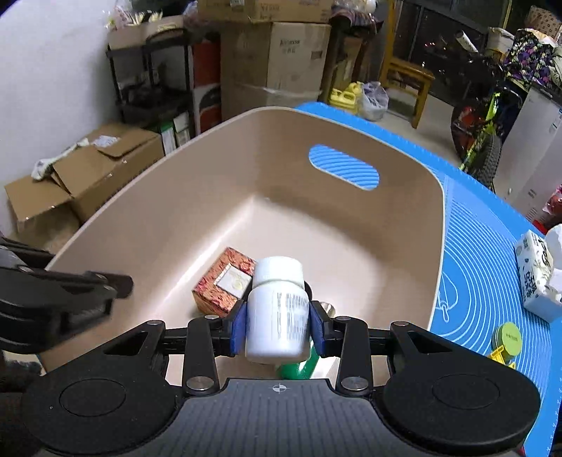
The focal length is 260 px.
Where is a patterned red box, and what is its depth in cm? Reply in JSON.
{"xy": [220, 285], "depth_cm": 21.0}
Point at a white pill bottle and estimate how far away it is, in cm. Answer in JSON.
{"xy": [277, 316], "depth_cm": 11.9}
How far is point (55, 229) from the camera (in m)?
0.63
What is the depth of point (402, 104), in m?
1.90
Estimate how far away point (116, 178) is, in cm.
72.6
